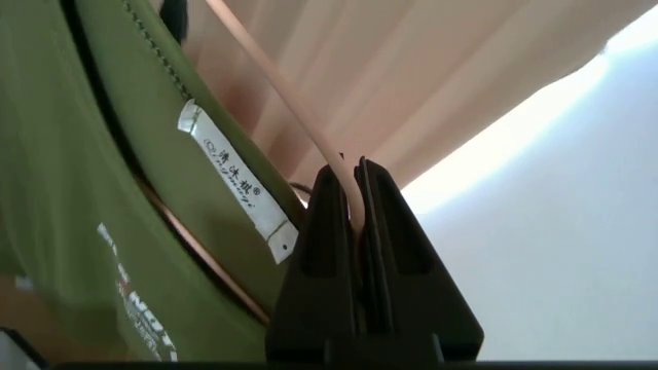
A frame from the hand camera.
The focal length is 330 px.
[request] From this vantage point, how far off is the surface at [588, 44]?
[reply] It's roughly 70.0 cm from the lens.
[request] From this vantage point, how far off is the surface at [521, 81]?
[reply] It's roughly 79.2 cm from the lens.
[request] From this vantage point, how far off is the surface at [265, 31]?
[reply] It's roughly 72.8 cm from the lens.
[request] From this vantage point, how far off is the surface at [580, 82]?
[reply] It's roughly 74.5 cm from the lens.
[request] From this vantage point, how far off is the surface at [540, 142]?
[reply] It's roughly 80.4 cm from the lens.
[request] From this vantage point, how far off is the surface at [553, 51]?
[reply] It's roughly 72.1 cm from the lens.
